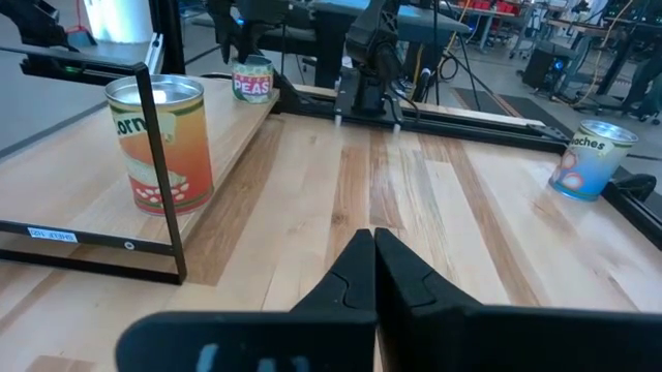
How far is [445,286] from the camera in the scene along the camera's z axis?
0.07m

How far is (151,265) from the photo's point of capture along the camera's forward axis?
27.9 centimetres

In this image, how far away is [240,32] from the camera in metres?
0.47

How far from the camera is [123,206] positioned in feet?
0.93

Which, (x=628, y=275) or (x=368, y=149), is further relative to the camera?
(x=368, y=149)

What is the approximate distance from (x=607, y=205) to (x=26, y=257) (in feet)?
2.26

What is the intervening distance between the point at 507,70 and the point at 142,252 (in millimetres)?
5522

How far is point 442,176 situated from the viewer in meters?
0.49

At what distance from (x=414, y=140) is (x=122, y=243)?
0.47 meters

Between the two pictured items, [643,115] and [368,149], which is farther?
[643,115]

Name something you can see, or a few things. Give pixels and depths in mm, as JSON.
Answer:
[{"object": "counter", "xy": [414, 218], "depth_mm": 399}, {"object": "shelf", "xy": [243, 124], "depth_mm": 448}, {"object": "corn can", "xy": [186, 145], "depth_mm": 257}]

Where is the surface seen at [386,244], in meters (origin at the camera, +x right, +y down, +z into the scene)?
(0.014, 0.015, 0.091)

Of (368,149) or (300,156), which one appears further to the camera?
(368,149)

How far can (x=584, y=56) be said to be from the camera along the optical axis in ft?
12.72

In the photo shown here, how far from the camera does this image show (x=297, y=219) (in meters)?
0.37

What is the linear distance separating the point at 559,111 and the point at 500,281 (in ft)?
13.62

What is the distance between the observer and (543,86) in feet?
13.52

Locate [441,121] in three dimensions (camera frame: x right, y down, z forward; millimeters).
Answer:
(205, -130, 640)
